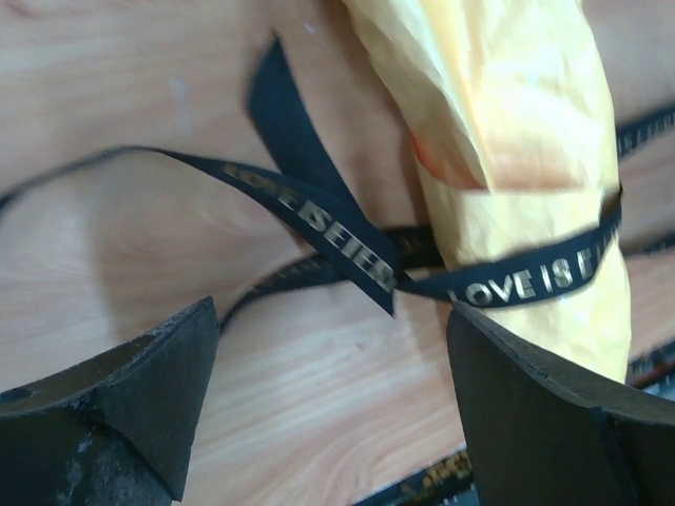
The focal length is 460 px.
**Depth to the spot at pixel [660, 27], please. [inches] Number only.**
11.8

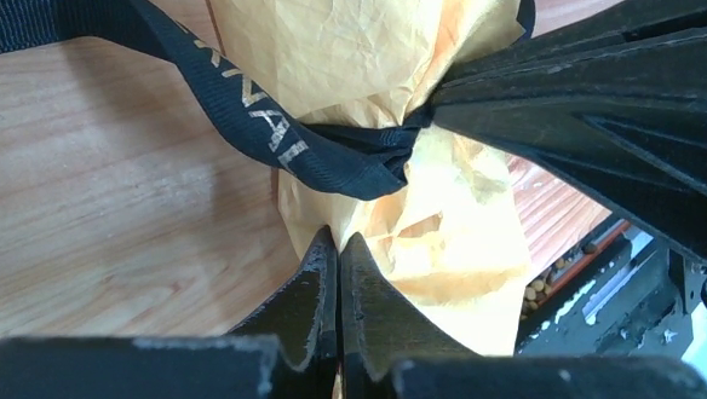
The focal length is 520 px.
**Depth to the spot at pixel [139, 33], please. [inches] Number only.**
4.7

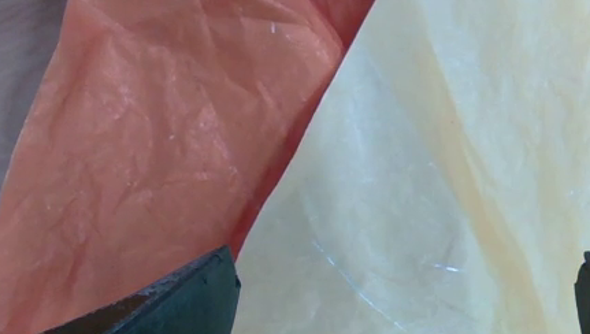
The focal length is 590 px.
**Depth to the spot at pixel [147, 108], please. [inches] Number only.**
8.5

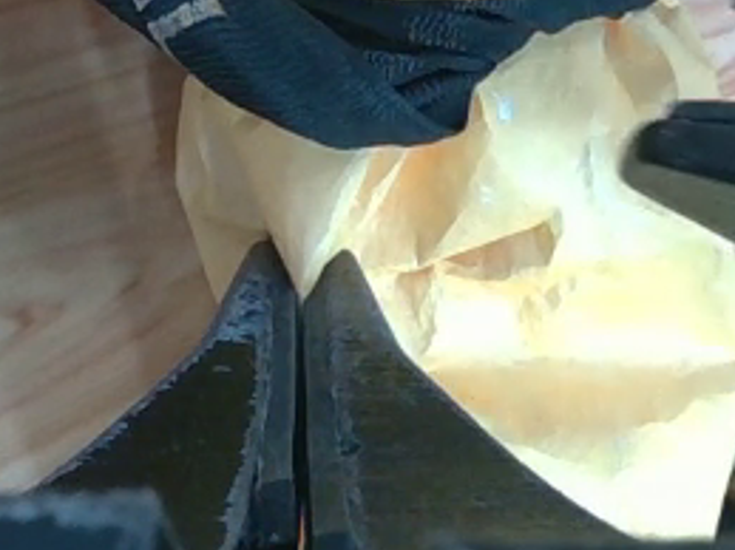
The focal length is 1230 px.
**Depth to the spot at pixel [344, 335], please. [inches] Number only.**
4.4

